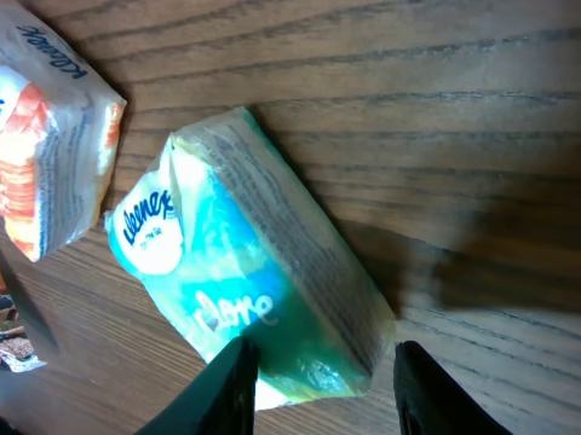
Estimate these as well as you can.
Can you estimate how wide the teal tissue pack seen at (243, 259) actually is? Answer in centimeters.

4.8 cm

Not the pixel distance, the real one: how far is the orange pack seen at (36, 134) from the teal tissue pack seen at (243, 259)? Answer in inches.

3.0 in

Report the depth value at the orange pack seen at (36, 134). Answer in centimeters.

10.9 cm

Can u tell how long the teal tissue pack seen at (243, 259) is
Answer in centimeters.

6.9 cm

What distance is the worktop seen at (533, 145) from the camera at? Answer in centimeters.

7.7 cm

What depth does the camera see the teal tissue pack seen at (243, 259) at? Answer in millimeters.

83 mm

